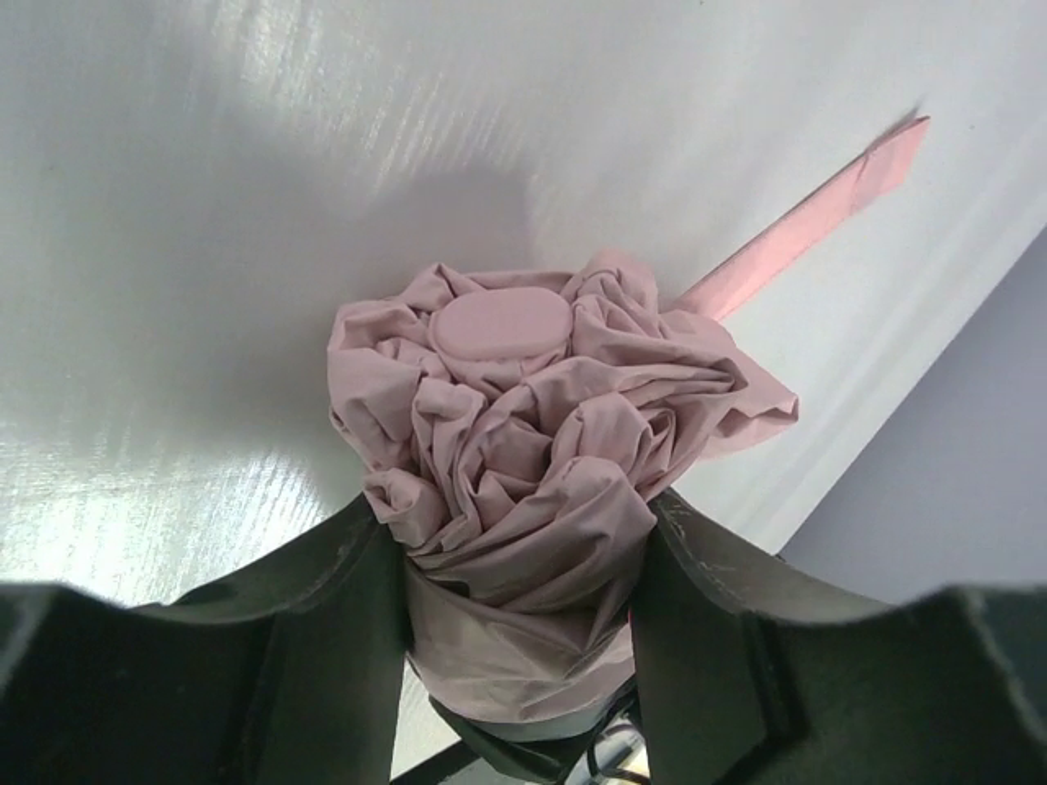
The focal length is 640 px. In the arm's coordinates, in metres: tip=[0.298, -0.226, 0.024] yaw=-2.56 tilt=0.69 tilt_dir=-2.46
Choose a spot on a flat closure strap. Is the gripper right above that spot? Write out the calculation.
Flat closure strap: at (818, 213)
Spot straight below the gripper: (466, 418)
Error right in the picture ≈ 0.153 m
Error up in the picture ≈ 0.000 m
Picture right, in the arm's axes = (cos(yaw), sin(yaw)) = (cos(-2.56), sin(-2.56)) = (-0.836, -0.549)
Picture up, in the arm's axes = (-sin(yaw), cos(yaw)) = (0.549, -0.836)
Move = error right · picture right + error up · picture up = 0.153 · (-0.836, -0.549) + 0.000 · (0.549, -0.836) = (-0.128, -0.084) m
Goal = tip + move = (0.298, -0.226) + (-0.128, -0.084) = (0.170, -0.310) m
Distance to move = √((-0.128)² + (-0.084)²) = 0.153 m
Lined up (within 0.02 m)? 0.153 ≥ 0.02, so no
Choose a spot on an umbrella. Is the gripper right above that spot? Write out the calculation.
Umbrella: at (524, 458)
Spot straight below the gripper: (466, 418)
Error right in the picture ≈ -0.014 m (measured in the arm's xy plane; from this camera angle, the point appears right of the landing spot)
Error up in the picture ≈ 0.037 m (measured in the arm's xy plane; from this camera angle, the point appears below the landing spot)
Picture right, in the arm's axes = (cos(yaw), sin(yaw)) = (cos(-2.56), sin(-2.56)) = (-0.836, -0.549)
Picture up, in the arm's axes = (-sin(yaw), cos(yaw)) = (0.549, -0.836)
Move = error right · picture right + error up · picture up = -0.014 · (-0.836, -0.549) + 0.037 · (0.549, -0.836) = (0.032, -0.023) m
Goal = tip + move = (0.298, -0.226) + (0.032, -0.023) = (0.330, -0.249) m
Distance to move = √(0.032² + (-0.023)²) = 0.039 m
Lined up (within 0.02 m)? 0.039 ≥ 0.02, so no
